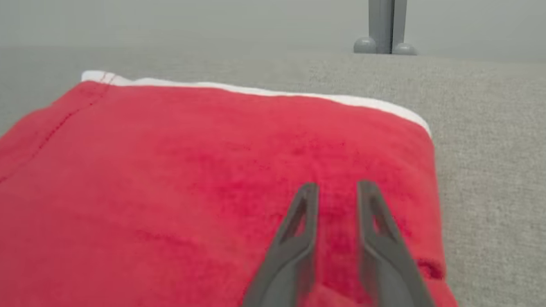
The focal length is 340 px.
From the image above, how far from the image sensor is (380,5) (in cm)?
53.1

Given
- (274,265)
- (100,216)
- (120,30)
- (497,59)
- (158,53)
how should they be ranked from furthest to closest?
1. (120,30)
2. (497,59)
3. (158,53)
4. (100,216)
5. (274,265)

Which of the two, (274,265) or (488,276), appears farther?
(488,276)

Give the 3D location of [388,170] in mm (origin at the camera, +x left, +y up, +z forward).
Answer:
(-38, -6, 109)

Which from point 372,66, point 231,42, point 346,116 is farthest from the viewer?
point 231,42

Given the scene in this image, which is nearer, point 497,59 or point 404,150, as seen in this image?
point 404,150

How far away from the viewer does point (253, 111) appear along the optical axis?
140 mm

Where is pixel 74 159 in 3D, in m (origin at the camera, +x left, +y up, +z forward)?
(0.065, -0.002, 0.125)

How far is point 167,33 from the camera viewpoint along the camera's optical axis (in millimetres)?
731

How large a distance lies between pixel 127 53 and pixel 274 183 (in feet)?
0.95

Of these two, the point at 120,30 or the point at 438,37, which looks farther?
the point at 120,30

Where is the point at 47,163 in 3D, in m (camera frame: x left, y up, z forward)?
(0.075, -0.004, 0.127)

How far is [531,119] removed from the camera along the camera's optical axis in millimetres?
173

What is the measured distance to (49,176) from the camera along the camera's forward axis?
4.77 inches

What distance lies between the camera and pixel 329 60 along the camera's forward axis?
27.0 cm

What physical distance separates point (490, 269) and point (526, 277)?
1.2 cm

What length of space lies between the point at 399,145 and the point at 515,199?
0.07 metres

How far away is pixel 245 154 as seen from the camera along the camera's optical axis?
0.395 ft

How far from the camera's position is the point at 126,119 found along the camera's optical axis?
141mm

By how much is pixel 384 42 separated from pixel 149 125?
0.53m

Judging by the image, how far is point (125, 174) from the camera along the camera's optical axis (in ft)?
0.38

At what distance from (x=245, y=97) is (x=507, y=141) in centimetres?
13.6

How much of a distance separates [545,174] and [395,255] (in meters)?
0.12
